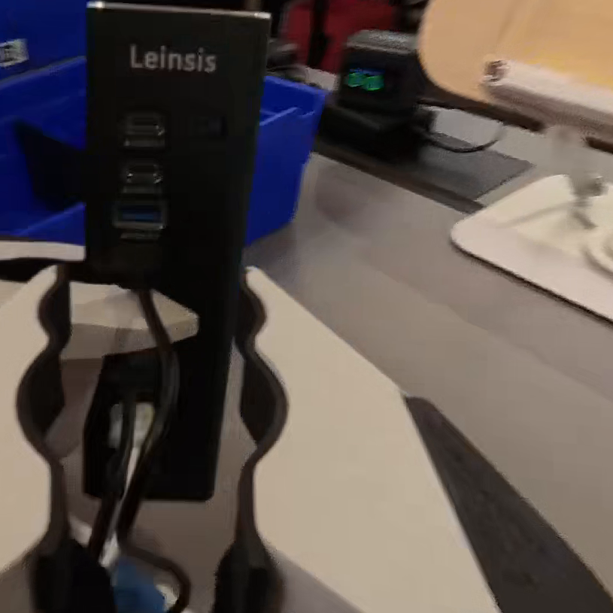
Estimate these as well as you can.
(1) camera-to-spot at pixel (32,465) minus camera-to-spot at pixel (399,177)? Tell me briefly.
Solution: Roughly -20.1 in.
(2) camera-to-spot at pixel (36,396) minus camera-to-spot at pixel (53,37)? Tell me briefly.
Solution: Roughly -29.1 in.
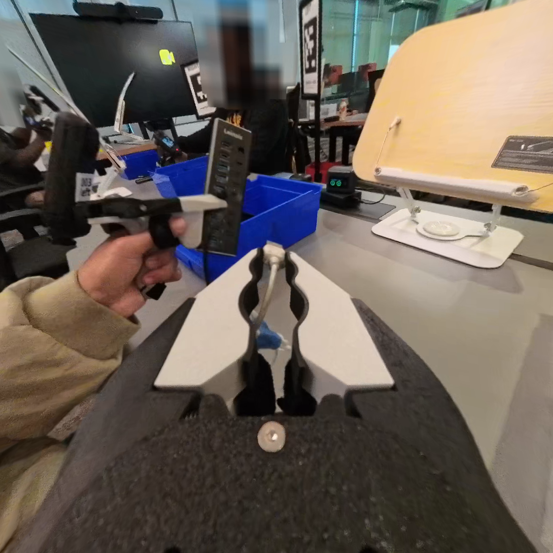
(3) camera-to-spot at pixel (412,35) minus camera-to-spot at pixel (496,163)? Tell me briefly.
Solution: Roughly 2.9 in.
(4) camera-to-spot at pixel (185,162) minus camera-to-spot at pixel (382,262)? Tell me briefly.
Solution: Roughly 22.2 in.
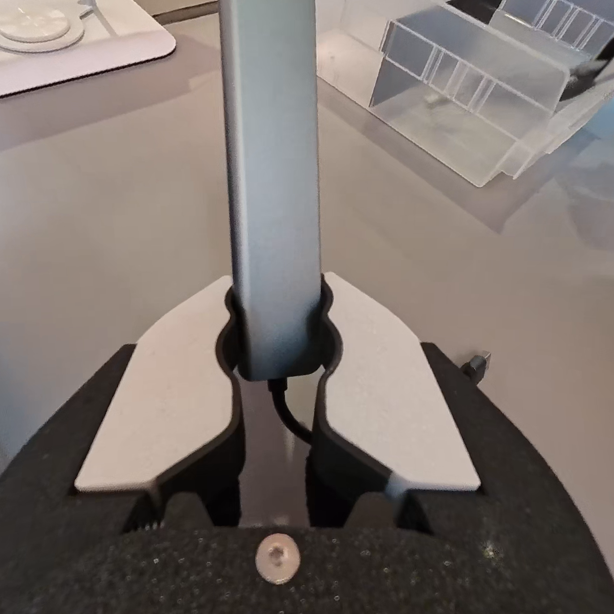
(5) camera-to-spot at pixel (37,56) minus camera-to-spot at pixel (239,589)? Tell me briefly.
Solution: Roughly 10.5 in.
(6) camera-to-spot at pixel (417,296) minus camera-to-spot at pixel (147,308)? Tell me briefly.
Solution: Roughly 1.6 in.
